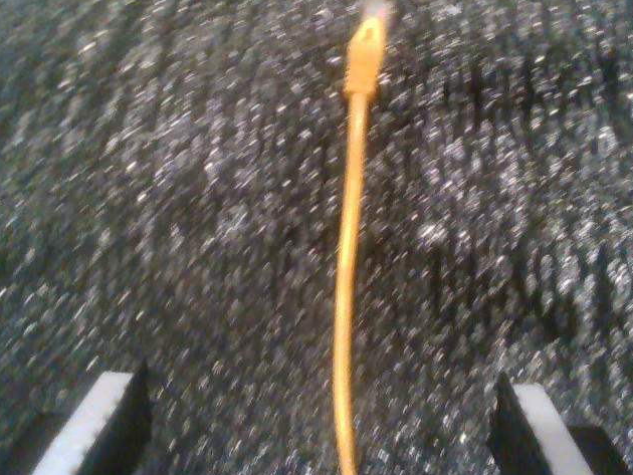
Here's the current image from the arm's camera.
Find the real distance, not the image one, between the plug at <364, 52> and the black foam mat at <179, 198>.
9.0 centimetres
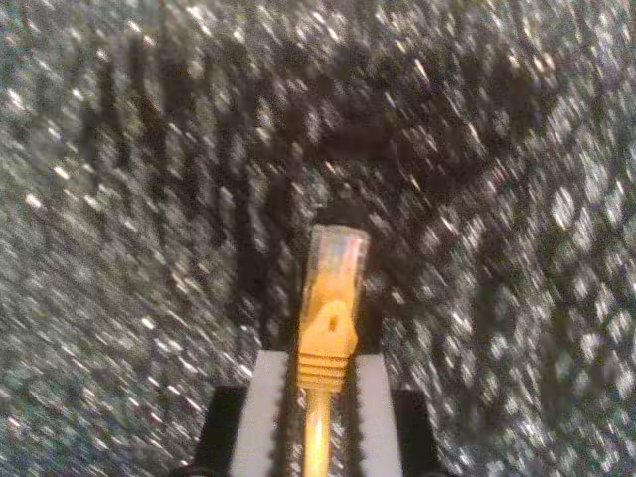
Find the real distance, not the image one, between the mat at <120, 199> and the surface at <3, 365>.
5.5 centimetres
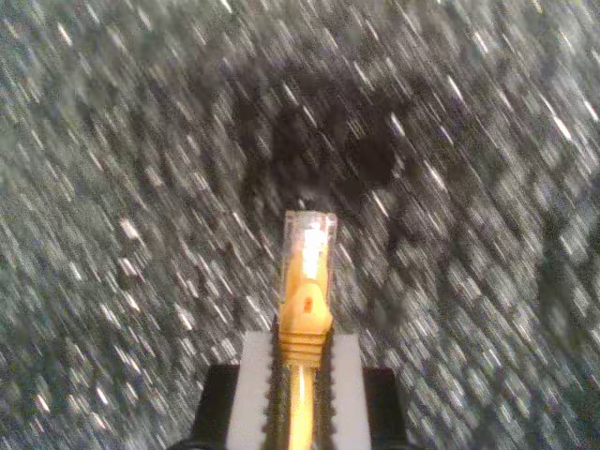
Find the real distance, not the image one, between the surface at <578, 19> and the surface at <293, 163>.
8.4 centimetres
